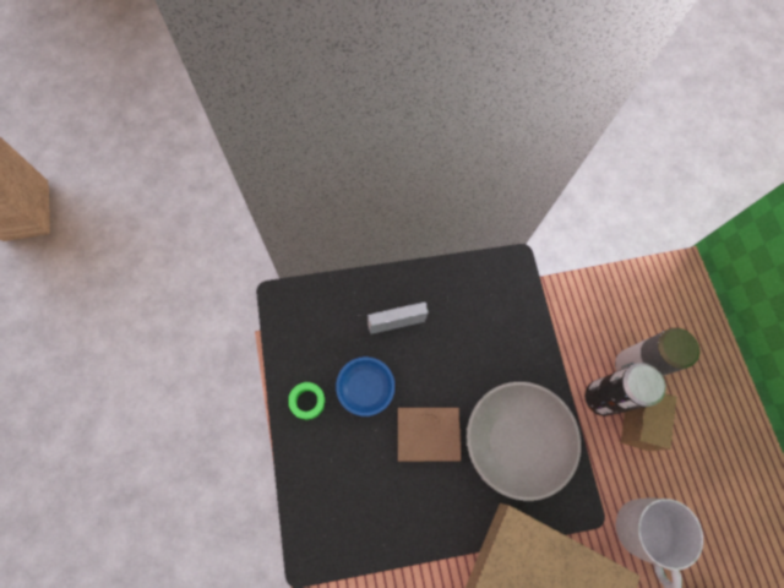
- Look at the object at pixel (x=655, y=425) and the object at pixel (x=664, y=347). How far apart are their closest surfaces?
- 16 mm
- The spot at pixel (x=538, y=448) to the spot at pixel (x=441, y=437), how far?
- 137 mm
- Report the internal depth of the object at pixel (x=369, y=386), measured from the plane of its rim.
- 17 mm
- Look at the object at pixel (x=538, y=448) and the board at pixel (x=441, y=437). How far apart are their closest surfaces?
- 16 mm
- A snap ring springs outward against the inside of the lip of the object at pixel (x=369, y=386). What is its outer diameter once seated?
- 73 mm
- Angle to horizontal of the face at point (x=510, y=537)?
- 0 degrees
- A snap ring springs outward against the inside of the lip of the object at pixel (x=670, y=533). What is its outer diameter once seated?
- 77 mm
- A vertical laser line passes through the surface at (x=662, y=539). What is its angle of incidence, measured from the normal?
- 0 degrees
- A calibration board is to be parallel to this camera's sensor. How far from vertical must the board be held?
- 72 degrees
